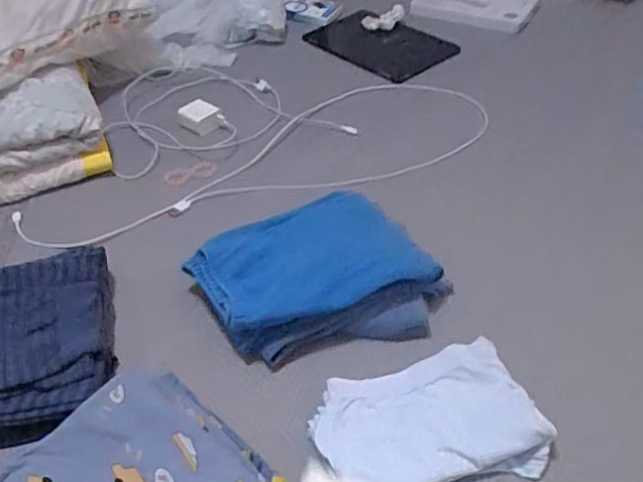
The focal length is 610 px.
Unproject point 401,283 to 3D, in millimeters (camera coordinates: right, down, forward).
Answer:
(82, 44, 663)

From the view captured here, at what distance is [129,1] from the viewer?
0.954 meters

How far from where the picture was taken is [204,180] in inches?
34.23

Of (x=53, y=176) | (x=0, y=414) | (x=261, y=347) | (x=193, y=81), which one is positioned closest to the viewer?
(x=0, y=414)

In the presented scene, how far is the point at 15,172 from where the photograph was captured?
0.800 m

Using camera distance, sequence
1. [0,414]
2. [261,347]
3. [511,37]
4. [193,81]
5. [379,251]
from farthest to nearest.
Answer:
[511,37]
[193,81]
[379,251]
[261,347]
[0,414]

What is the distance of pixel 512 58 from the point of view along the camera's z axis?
1.163m

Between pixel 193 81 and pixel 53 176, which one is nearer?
pixel 53 176

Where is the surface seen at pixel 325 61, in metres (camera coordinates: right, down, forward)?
(0.005, -0.353, 1.198)

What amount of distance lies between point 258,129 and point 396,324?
0.438 metres

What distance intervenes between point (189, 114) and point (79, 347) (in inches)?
19.25

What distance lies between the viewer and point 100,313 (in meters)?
0.619

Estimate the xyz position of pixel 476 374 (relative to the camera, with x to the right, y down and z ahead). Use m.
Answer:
(0.147, 0.129, 0.622)

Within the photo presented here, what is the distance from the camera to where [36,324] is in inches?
23.86

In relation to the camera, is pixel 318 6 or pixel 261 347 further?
pixel 318 6

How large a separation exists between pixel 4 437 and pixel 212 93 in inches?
26.19

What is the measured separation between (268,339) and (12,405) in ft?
0.846

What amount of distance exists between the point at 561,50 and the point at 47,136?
92.1 centimetres

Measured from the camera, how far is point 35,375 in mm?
563

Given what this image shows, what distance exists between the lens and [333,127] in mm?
970

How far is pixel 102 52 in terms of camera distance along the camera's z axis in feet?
3.333

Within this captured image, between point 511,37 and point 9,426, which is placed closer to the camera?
point 9,426

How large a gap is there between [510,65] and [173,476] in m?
0.948
